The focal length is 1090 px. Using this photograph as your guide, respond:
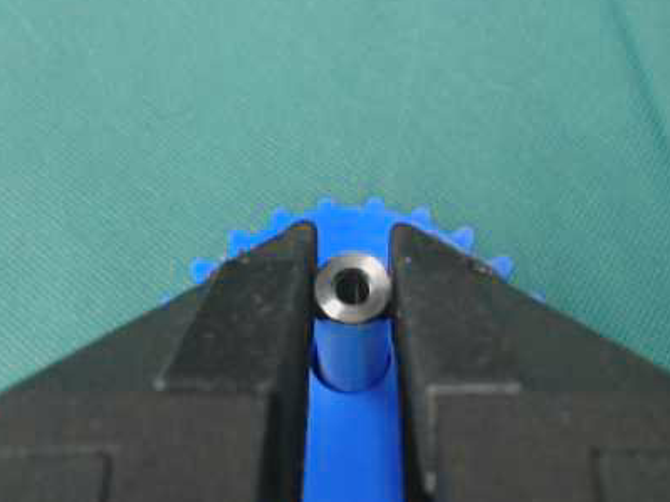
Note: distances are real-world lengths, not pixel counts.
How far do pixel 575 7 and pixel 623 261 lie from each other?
0.07 metres

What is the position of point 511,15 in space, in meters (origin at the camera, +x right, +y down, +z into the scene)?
(0.045, -0.060, 0.275)

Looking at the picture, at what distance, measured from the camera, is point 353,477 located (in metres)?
0.18

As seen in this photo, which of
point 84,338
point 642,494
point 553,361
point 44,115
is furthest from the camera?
point 44,115

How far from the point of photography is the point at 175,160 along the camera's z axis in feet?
0.85

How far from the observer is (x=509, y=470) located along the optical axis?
85 mm

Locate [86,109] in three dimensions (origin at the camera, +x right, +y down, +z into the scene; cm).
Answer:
(-6.0, -3.4, 26.5)

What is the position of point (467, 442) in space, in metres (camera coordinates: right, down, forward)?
(0.011, 0.016, 0.090)

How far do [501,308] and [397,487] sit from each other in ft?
0.22

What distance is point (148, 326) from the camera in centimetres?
11.0

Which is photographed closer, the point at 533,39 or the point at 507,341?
the point at 507,341

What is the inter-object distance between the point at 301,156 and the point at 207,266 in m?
0.06

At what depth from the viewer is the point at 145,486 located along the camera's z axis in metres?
0.08

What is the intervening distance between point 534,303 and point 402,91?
0.15 m

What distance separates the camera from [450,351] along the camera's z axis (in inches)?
4.18

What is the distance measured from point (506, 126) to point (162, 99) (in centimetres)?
8.4

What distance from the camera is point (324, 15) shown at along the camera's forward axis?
277 mm

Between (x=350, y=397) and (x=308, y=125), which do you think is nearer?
(x=350, y=397)

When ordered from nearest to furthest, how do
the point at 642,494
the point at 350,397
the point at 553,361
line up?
the point at 642,494, the point at 553,361, the point at 350,397

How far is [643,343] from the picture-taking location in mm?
233

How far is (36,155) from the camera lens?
259 mm

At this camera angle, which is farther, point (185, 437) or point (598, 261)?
point (598, 261)

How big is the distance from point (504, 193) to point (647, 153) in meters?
0.04
